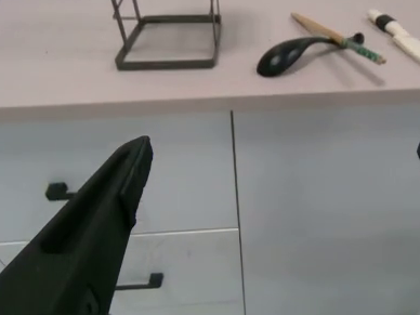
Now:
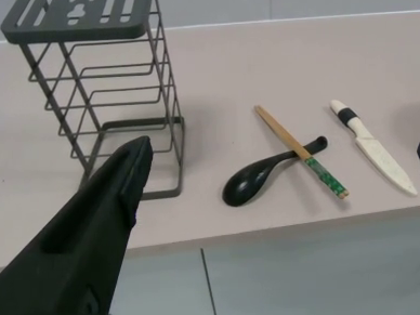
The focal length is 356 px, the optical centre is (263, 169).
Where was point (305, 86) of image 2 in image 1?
[343, 4]
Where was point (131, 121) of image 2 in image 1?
[171, 17]
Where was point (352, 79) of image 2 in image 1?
[391, 2]
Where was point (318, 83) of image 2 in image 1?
[356, 3]
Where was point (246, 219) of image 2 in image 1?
[278, 86]
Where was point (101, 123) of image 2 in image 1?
[141, 15]
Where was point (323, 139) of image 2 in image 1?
[359, 35]
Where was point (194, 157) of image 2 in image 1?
[229, 45]
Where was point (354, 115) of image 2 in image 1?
[392, 19]
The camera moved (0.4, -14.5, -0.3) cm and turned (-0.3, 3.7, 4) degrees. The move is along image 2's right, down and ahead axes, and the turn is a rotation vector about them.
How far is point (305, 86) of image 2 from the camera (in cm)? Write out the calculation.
Same point in image 1: (343, 4)
Lens distortion: small
With the camera's turn undone = (343, 4) rotated by (0.3, -3.7, -4) degrees = (308, -1)
Parallax in y = -1 - 86 = -87 px
Pixels from centre = -1 - 169 = -170 px
Depth = (focal length * move down - pixels from centre * move ahead) / parallax = (356 * (-14.5) - (-170) * (-0.3)) / (-87) = (-5162 - 51) / (-87) = -5213 / (-87) = 59.9 cm
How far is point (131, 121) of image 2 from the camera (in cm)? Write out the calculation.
Same point in image 1: (171, 17)
Lens distortion: small
With the camera's turn undone = (171, 17) rotated by (0.3, -3.7, -4) degrees = (135, 19)
Parallax in y = 19 - 121 = -102 px
Pixels from centre = 19 - 169 = -150 px
Depth = (focal length * move down - pixels from centre * move ahead) / parallax = (356 * (-14.5) - (-150) * (-0.3)) / (-102) = (-5162 - 45) / (-102) = -5207 / (-102) = 51.0 cm
